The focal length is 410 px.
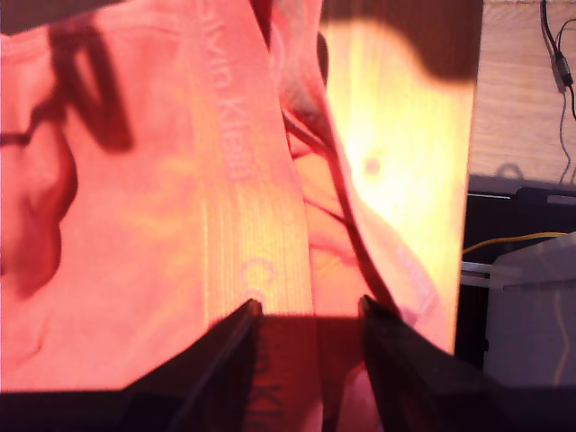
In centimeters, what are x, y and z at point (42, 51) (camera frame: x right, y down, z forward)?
(-9.6, -6.5, 15.3)

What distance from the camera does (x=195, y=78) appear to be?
0.15m

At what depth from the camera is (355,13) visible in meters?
0.17

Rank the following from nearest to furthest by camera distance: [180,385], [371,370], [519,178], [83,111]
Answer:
1. [180,385]
2. [371,370]
3. [83,111]
4. [519,178]

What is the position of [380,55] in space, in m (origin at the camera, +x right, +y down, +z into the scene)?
(0.033, -0.067, 0.163)

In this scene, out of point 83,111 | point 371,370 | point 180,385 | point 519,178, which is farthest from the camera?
point 519,178

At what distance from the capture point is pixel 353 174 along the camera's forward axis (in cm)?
15.9

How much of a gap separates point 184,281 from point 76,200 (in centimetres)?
5.5

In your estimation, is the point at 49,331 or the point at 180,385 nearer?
the point at 180,385

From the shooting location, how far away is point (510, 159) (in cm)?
88.5

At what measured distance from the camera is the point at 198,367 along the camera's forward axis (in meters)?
0.09

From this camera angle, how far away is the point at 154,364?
6.05 inches

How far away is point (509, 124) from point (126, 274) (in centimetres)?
93.2

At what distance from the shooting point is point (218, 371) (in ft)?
0.30

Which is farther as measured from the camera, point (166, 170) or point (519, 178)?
point (519, 178)

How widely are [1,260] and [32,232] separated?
1.5cm

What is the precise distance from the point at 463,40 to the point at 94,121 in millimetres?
147

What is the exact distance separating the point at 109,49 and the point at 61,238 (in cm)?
7.6

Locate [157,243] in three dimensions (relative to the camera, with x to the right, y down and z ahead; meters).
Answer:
(-0.055, 0.008, 0.159)

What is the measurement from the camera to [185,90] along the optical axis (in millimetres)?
156

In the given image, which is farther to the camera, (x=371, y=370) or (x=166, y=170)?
(x=166, y=170)

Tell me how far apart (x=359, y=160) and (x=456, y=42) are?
60 mm

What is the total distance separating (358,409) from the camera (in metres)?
0.14
